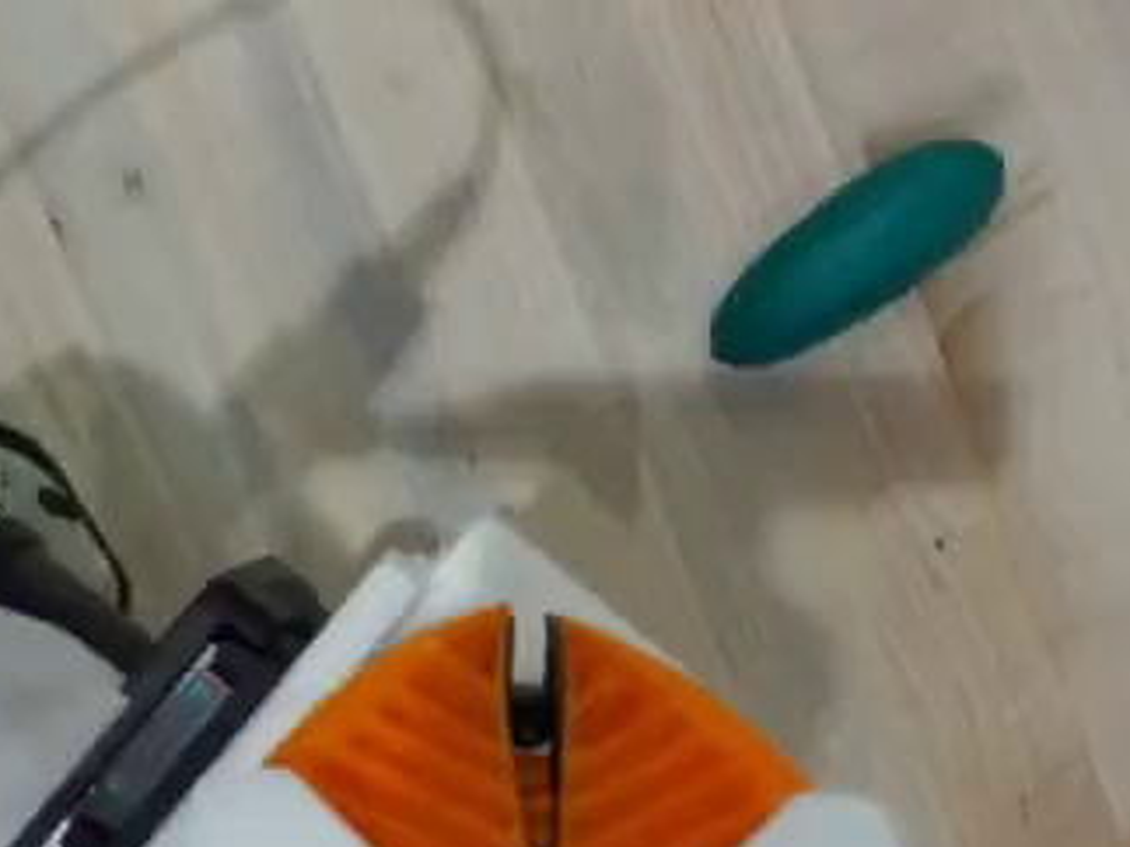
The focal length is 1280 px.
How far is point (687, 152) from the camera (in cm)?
37.3
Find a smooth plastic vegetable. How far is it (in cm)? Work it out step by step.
Position in the image: (858, 250)
Endpoints: (719, 359), (990, 148)
Apparent span = √((990 − 719)² + (359 − 148)²) = 343 px
Physical span ≈ 9.0 cm
Distance from the camera = focal length × physical span ÷ apparent span = 1280 × 9.0 ÷ 343 = 33.6 cm
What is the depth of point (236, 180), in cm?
38.0
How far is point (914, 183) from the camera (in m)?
0.34
